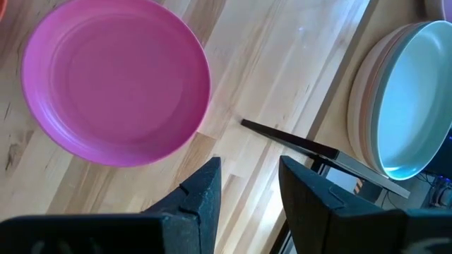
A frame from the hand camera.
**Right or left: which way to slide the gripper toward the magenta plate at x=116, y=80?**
left

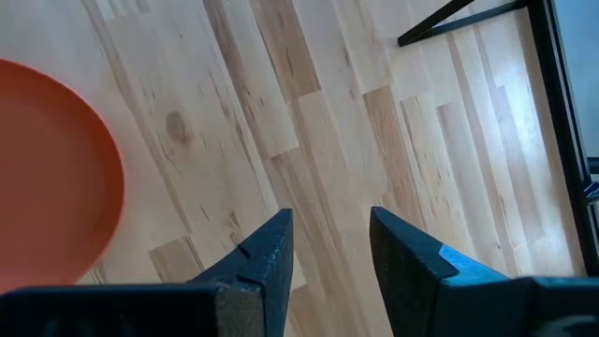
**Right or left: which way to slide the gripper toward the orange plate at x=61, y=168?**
left

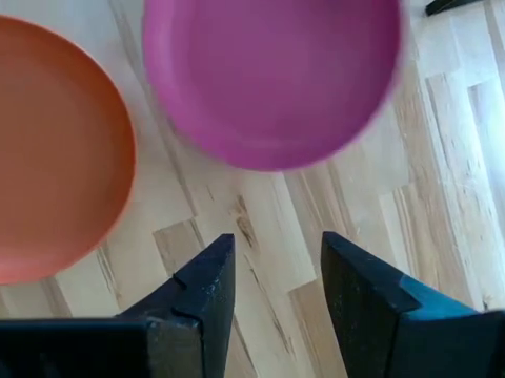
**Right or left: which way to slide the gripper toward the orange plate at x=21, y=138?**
left

